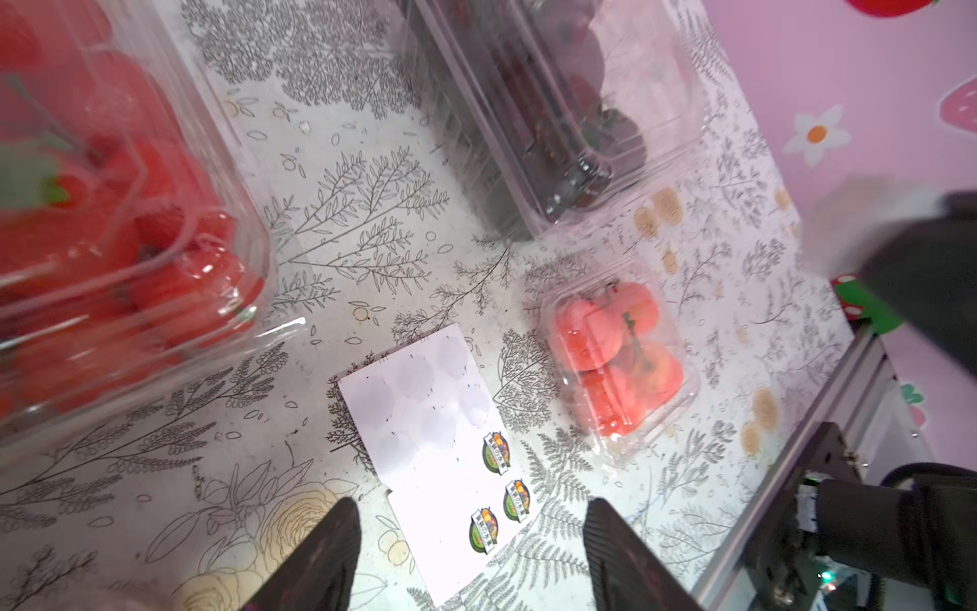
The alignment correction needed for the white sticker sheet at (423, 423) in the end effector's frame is 3 centimeters to the left and 4 centimeters down.
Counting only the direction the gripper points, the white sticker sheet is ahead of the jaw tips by 7 centimeters.
